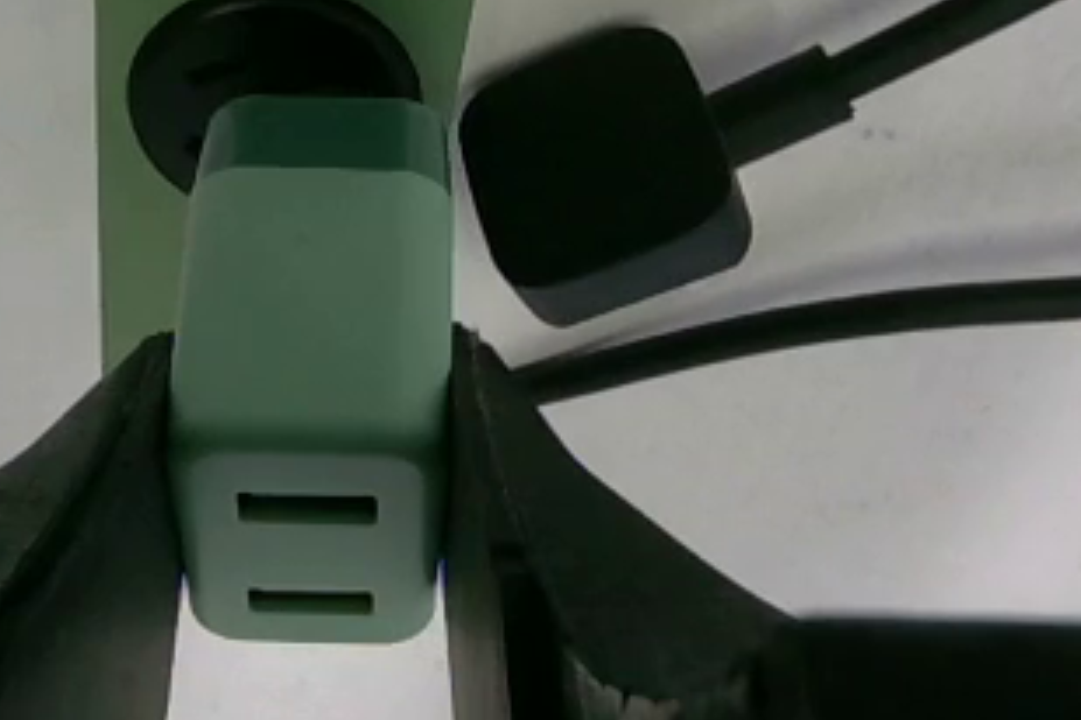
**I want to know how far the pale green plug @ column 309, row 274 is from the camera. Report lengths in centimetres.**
It's 13.1 cm away.

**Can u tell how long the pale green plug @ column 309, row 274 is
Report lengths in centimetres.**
It's about 5.5 cm long.

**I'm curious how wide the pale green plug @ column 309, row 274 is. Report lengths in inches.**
It's about 1.0 in across.

